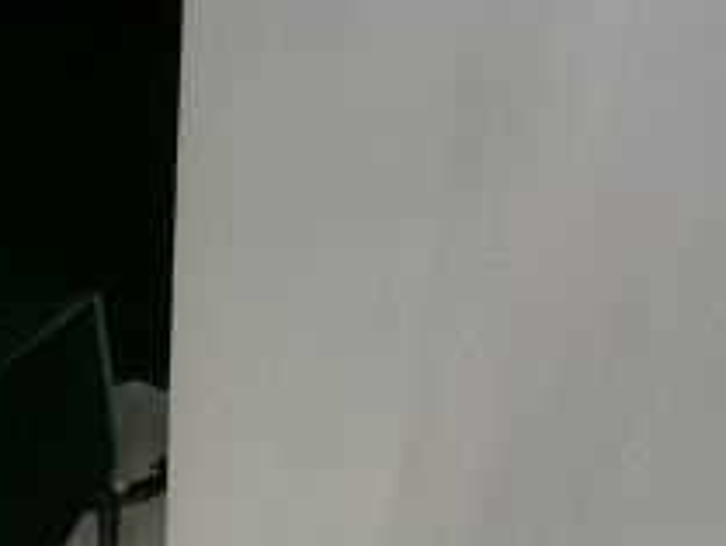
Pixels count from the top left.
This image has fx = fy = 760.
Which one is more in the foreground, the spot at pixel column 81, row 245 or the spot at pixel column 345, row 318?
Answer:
the spot at pixel column 345, row 318
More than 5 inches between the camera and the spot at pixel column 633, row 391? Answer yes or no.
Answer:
yes
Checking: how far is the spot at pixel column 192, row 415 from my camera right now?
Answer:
~10 inches
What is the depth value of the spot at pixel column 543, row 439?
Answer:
~9 inches
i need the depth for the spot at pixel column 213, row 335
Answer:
~10 inches
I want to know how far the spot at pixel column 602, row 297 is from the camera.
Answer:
~9 inches
